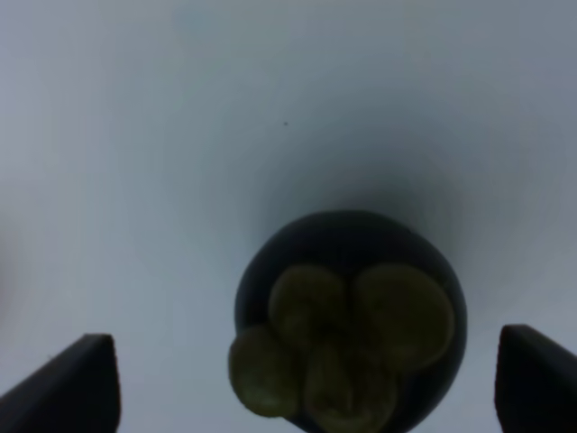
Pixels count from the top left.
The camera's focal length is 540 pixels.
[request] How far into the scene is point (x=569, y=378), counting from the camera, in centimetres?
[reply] About 9.2 cm
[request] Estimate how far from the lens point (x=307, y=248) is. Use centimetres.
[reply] About 14.4 cm
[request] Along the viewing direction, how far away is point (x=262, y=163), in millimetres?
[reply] About 171 mm
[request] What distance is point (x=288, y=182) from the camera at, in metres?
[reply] About 0.172 m
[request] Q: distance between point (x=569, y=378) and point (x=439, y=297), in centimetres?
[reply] About 3.9 cm
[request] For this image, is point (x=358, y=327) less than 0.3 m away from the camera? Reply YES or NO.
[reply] YES
